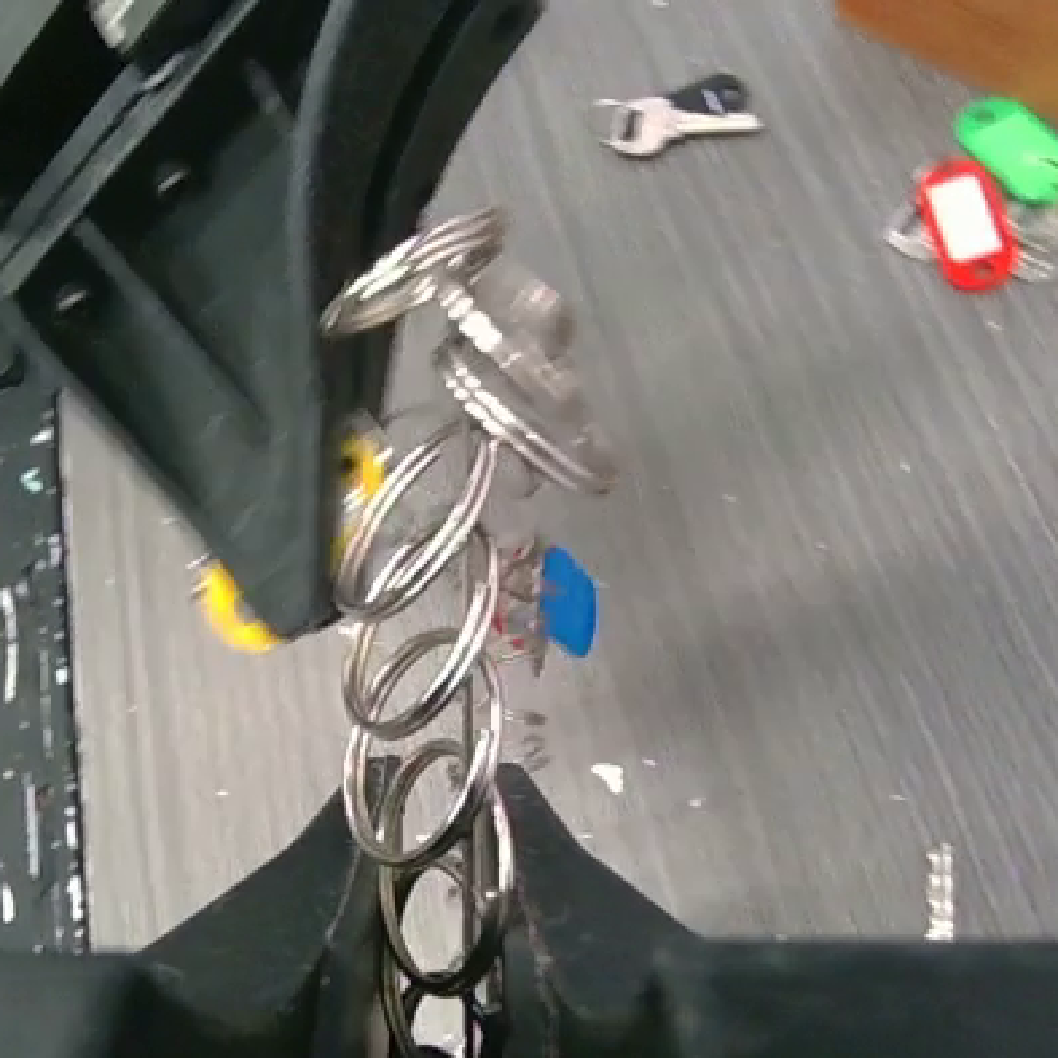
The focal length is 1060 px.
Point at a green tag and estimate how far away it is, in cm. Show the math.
Location: (1035, 162)
Edge pixels: (994, 179), (1046, 124)
Span in the image = √((1046 − 994)² + (179 − 124)²) = 76 px
True span ≈ 2.4 cm
Depth = focal length × true span / span in the image = 1060 × 2.4 / 76 = 33.5 cm
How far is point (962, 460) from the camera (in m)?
0.319
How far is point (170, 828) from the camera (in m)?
0.372
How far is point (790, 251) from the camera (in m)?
0.360
